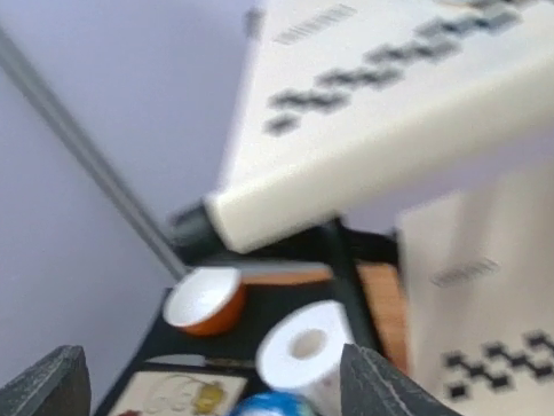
(1) From this vantage point, how far off is the spot at (16, 245)?
Solution: ~98.2cm
(2) The spot at (321, 394): less than 44cm from camera?
Solution: Nope
(3) What is the depth separation between the spot at (351, 280) and the spot at (147, 75), the farther of the two?
Solution: ~48.6cm
(4) Tell me the distance from the viewpoint to the spot at (277, 133).
Solution: ~32.1cm
